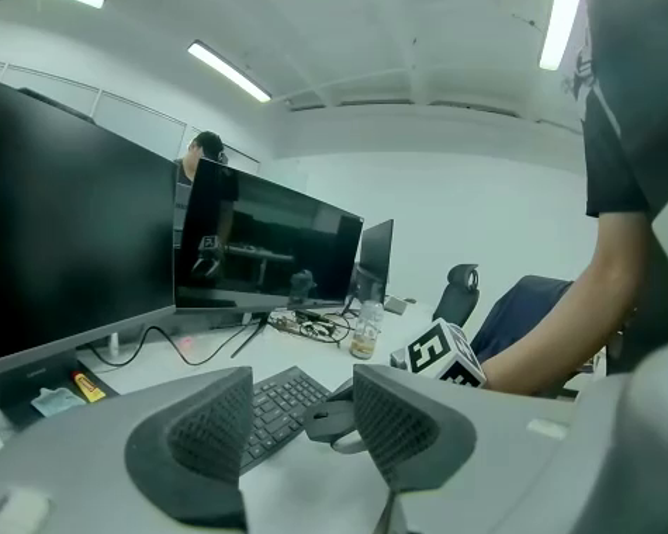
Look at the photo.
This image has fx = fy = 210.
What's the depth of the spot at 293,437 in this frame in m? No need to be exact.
0.3 m
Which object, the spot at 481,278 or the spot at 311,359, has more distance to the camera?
The spot at 481,278
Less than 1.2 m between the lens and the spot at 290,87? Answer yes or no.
No
